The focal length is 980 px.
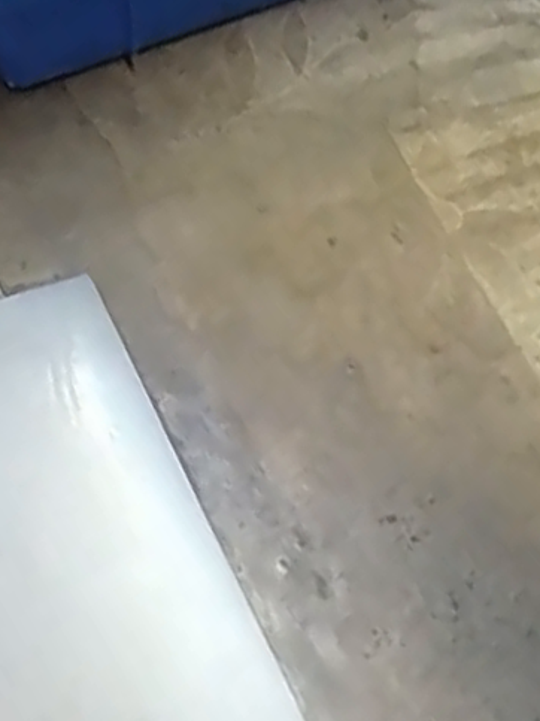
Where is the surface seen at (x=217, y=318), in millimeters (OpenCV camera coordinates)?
(-19, -16, 362)

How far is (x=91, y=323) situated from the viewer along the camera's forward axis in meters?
0.350

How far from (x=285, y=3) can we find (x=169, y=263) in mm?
143

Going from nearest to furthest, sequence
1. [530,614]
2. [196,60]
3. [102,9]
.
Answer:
[530,614], [102,9], [196,60]

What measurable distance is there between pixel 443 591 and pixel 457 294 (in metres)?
0.110

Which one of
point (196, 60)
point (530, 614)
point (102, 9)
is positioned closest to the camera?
point (530, 614)

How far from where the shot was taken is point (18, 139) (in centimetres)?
38.8

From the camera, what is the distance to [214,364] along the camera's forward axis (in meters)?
0.355

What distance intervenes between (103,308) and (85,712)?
132 mm

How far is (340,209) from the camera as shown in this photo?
38.7 centimetres

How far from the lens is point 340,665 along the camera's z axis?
0.316m

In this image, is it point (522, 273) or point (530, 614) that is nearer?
point (530, 614)

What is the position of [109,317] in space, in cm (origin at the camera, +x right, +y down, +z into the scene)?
(-5.8, -1.6, 35.7)

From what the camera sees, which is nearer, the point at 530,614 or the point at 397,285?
the point at 530,614

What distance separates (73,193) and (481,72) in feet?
0.614

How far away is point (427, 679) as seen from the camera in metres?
0.317

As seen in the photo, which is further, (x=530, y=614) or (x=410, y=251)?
(x=410, y=251)

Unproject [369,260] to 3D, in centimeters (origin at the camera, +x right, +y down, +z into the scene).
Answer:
(3.9, -3.9, 38.0)

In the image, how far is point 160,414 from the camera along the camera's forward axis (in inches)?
13.62

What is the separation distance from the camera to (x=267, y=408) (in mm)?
349

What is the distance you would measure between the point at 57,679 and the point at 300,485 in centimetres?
9.4

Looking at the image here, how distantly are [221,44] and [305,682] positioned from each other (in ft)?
0.848

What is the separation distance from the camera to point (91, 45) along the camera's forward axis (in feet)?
1.266
